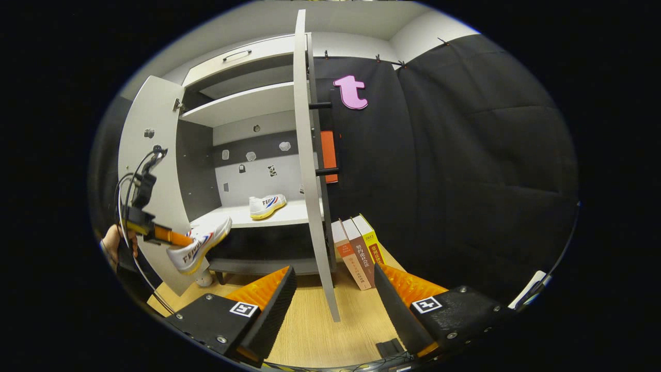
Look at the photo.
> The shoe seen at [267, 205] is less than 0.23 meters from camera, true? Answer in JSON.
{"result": false}
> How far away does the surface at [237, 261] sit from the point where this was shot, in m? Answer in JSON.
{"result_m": 0.532}
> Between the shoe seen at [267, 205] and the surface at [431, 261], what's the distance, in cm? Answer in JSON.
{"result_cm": 108.7}
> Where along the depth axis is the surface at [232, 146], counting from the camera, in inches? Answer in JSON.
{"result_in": 25.7}
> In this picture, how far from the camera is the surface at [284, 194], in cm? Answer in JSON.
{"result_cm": 73.6}
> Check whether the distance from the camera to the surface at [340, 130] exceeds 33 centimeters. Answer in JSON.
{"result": true}
